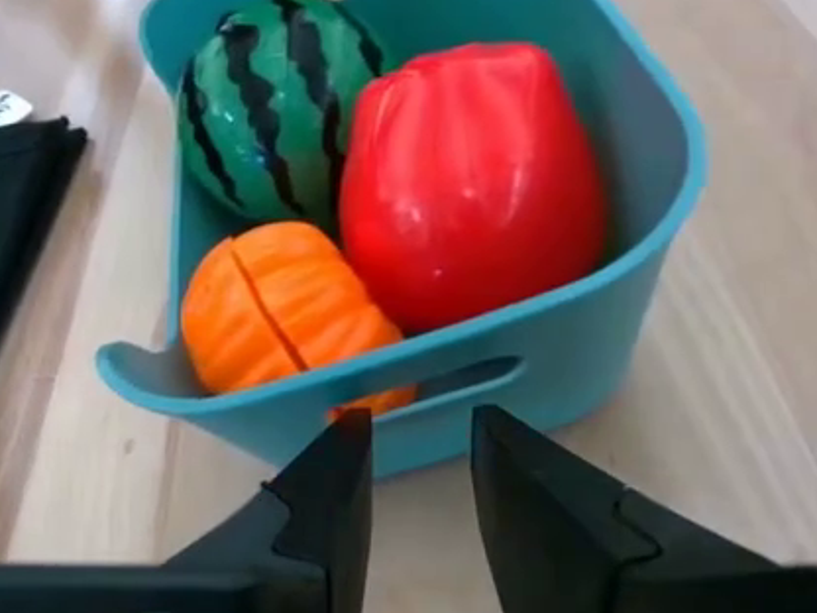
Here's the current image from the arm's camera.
lateral correction for the orange ball at [277, 311]	Left
the red tomato at [470, 173] distance from fingertips	4.7 cm
Hand cam up/down from the gripper's centerline for the striped green melon at [277, 75]	Up
the handle lip at [413, 384] vertical alignment error from the tool axis, hand camera	Up by 1.0 cm
